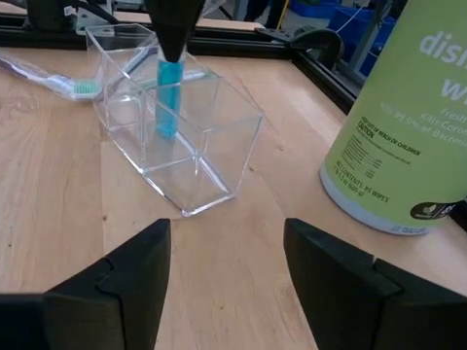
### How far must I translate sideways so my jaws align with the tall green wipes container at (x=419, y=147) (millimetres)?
For the tall green wipes container: 134 mm right.

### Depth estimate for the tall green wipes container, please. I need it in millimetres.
The camera is 202 mm from the tall green wipes container.

